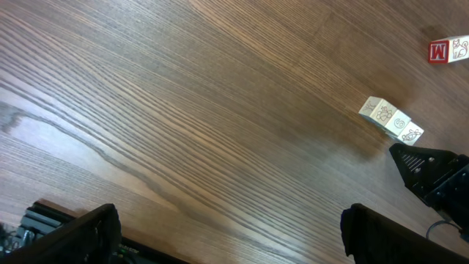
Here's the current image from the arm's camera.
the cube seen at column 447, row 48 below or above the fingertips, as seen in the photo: above
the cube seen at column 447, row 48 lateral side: right
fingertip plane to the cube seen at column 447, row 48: 10.5 in
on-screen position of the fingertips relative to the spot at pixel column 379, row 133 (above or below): below
